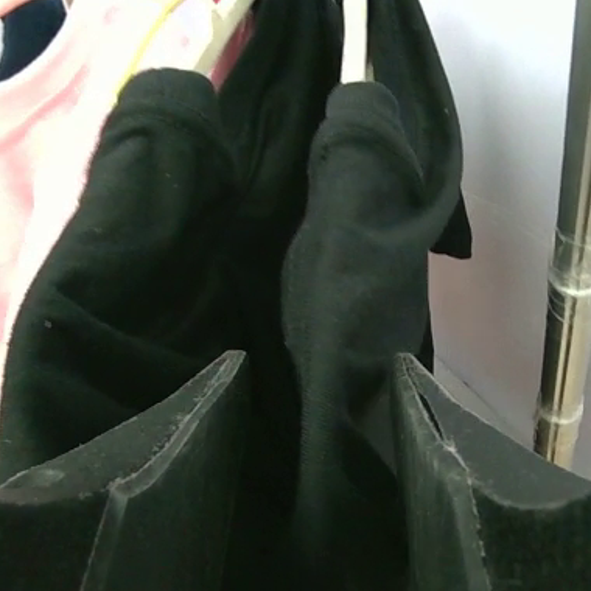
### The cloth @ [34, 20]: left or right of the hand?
Left

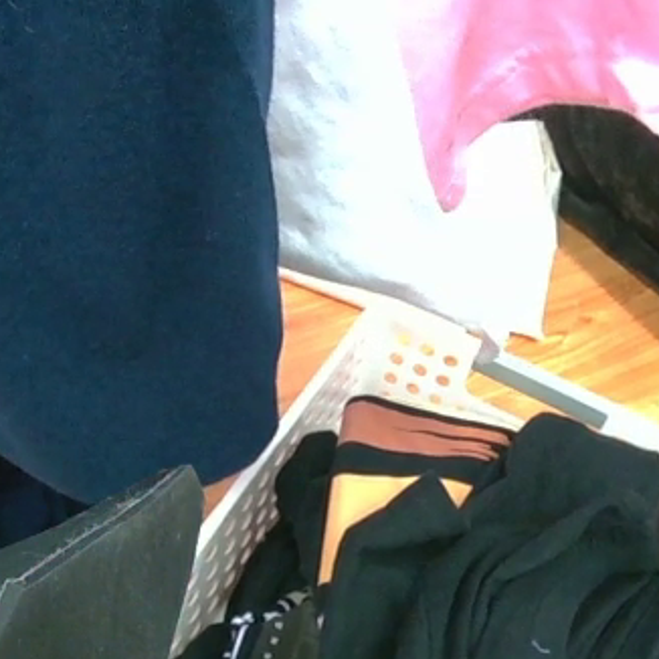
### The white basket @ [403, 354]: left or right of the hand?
Left

